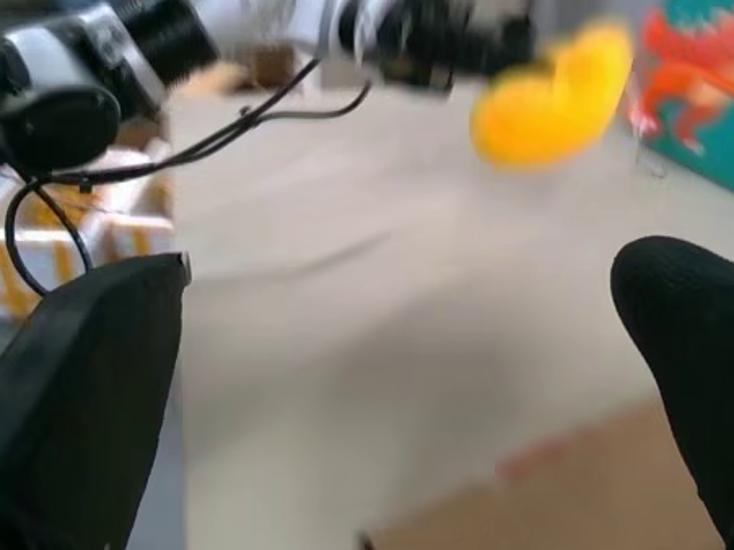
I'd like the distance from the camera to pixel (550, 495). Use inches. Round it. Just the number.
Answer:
9
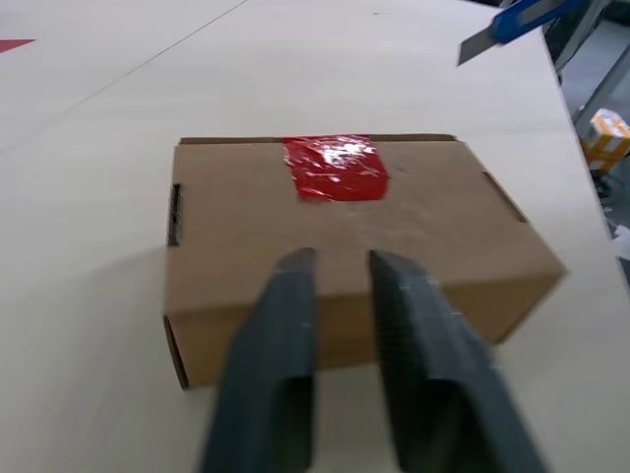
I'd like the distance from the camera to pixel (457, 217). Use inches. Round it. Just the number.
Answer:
6
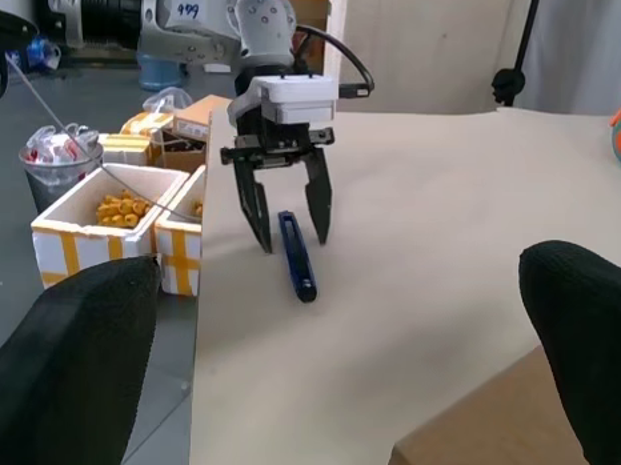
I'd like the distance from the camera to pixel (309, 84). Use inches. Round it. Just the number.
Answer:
13
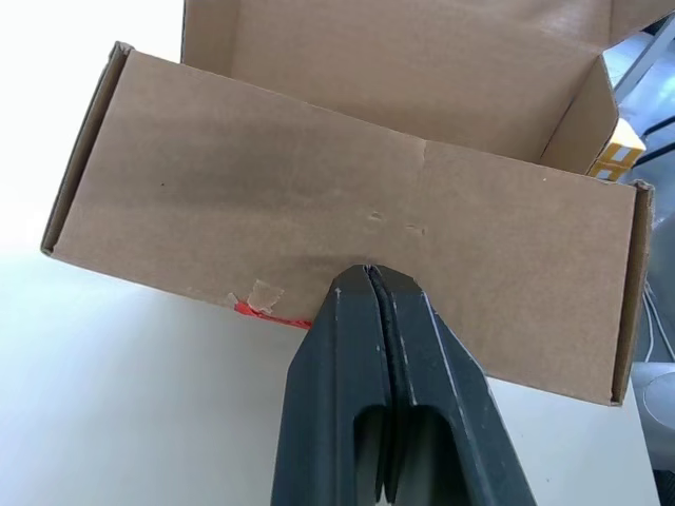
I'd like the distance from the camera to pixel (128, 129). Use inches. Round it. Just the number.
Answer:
4
